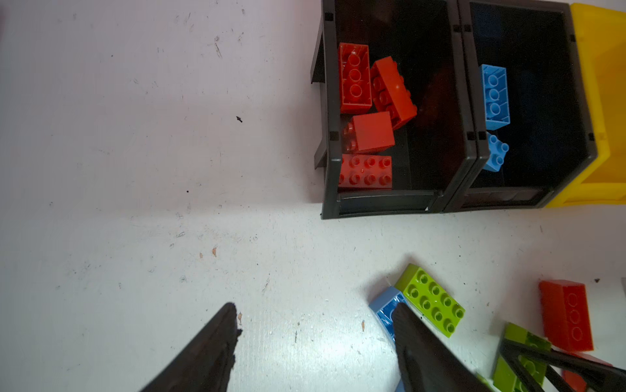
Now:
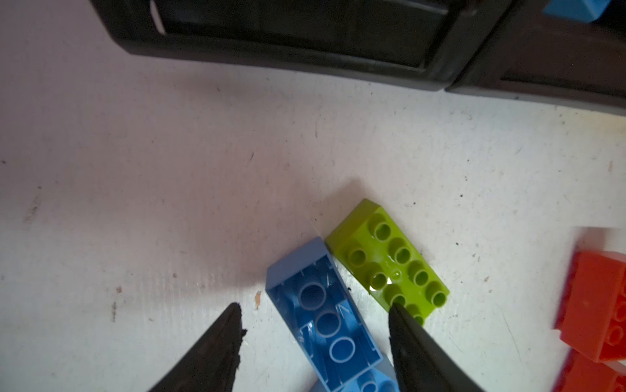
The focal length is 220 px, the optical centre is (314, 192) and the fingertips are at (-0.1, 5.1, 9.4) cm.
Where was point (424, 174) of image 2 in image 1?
[437, 247]
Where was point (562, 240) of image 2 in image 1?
[527, 275]
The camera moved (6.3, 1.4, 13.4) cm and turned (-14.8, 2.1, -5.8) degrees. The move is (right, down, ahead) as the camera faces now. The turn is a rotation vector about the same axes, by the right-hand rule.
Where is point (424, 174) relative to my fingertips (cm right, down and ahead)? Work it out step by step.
Match in image 1: (437, 247)
Lens distortion: small, but non-square pixels can throw off triangulation
Depth by eye ~ 12.6 cm
Right of the camera = (x - centre x) * depth / focal length = (424 - 314) * 12.6 / 220 = 6.3 cm
Down from the camera = (y - centre y) * depth / focal length = (174 - 192) * 12.6 / 220 = -1.0 cm
From the fingertips = (right, down, depth) - fingertips = (6.3, -1.0, 12.6) - (-0.1, 5.1, 9.4) = (6.4, -6.1, 3.2) cm
Between the fingers? no
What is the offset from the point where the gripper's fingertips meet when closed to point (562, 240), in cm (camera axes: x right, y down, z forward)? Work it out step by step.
Match in image 1: (527, 275)
Lens distortion: small
Corrected for the turn = (527, 275) rotated by (14.8, -2.1, 5.8) degrees = (492, 231)
Disparity in x = 492 - 562 = -70 px
Pixels from centre = 492 - 314 = 178 px
Depth = (focal length * move right - pixels from centre * move ahead) / disparity = (220 * 6.3 - 178 * 13.4) / (-70) = (1386 - 2385.2) / (-70) = -999.2 / (-70) = 14.3 cm
Right of the camera ~ 16.2 cm
Down from the camera ~ 2.9 cm
From the fingertips = (right, down, depth) - fingertips = (16.2, 2.9, 14.3) - (-0.1, 5.1, 9.4) = (16.3, -2.2, 4.9) cm
Between the fingers? no
